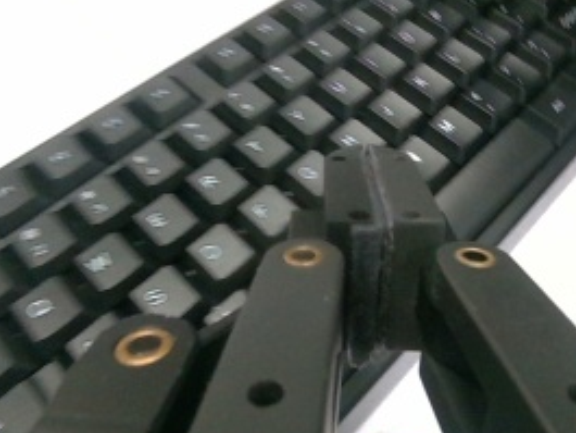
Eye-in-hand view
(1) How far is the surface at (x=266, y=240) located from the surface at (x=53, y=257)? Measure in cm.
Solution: About 5.8cm, straight-line.
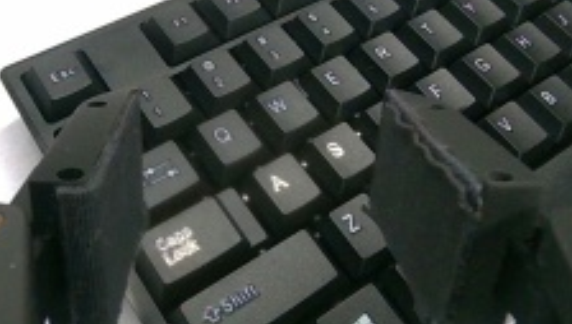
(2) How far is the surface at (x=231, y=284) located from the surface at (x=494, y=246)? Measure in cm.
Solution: About 6.3cm, straight-line.
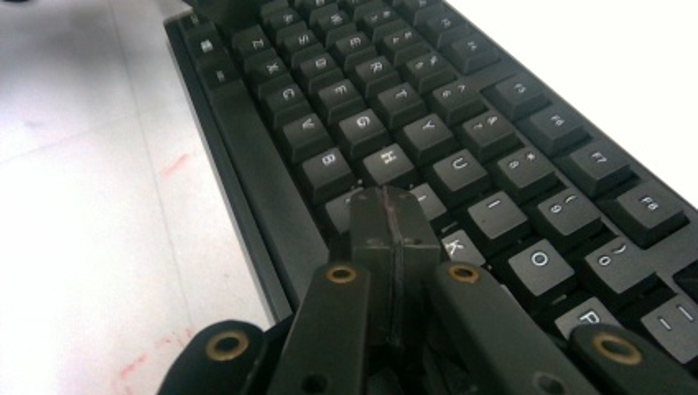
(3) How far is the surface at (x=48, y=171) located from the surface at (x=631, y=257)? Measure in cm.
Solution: About 22.0cm, straight-line.
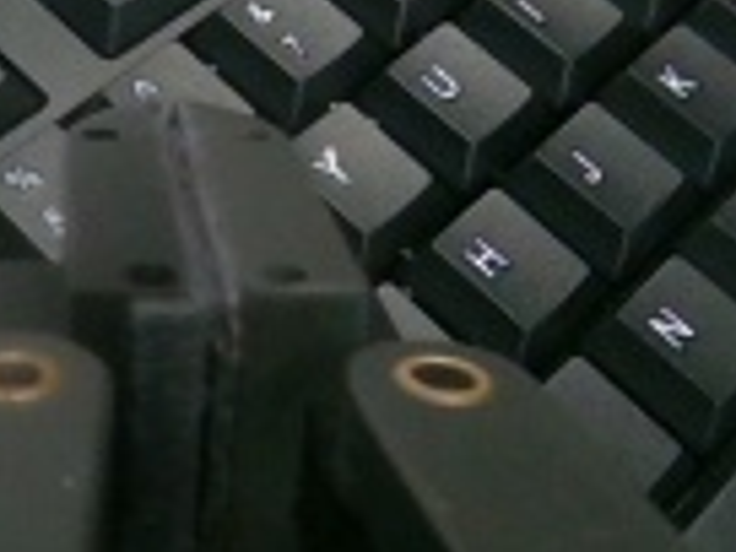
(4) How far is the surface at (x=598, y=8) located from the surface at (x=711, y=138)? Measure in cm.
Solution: About 2.1cm, straight-line.
